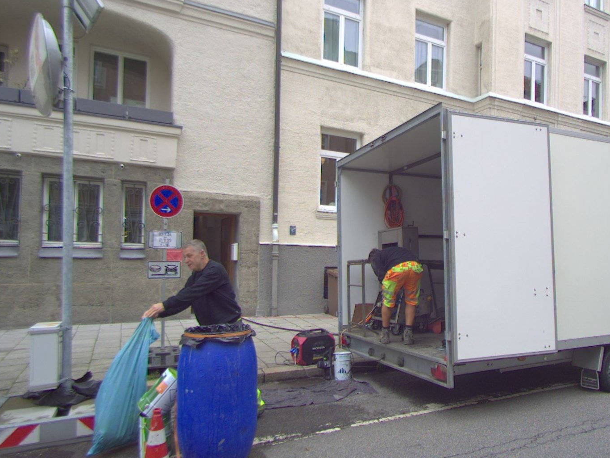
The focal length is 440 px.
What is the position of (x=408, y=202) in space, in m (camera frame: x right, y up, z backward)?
(1.65, 0.40, -6.82)

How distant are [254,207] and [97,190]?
311cm

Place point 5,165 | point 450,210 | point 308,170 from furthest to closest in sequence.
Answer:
point 308,170 > point 5,165 > point 450,210

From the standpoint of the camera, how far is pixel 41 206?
889 cm

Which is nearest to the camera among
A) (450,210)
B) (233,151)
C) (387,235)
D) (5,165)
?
(450,210)

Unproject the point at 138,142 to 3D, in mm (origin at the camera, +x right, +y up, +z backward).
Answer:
(-3302, 1663, -9314)

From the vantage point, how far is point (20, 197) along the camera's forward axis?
28.4ft

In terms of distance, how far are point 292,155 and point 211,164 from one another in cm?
190

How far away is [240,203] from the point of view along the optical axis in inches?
396

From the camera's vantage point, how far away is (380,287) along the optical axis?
4.85m

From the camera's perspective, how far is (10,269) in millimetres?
8547

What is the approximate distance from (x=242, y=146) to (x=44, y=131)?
12.0ft

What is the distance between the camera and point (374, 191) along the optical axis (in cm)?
660

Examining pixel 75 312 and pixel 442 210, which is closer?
pixel 442 210

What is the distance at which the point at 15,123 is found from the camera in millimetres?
8604

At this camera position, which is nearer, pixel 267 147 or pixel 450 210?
pixel 450 210

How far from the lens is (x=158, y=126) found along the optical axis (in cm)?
941

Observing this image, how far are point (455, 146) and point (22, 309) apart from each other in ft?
26.9

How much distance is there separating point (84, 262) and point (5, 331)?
1.64 meters

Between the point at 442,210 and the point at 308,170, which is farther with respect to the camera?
the point at 308,170

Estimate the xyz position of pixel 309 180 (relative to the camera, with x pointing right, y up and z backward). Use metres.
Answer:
(0.12, 1.13, -10.77)

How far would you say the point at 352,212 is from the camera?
21.0ft

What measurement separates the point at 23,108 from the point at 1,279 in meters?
3.04
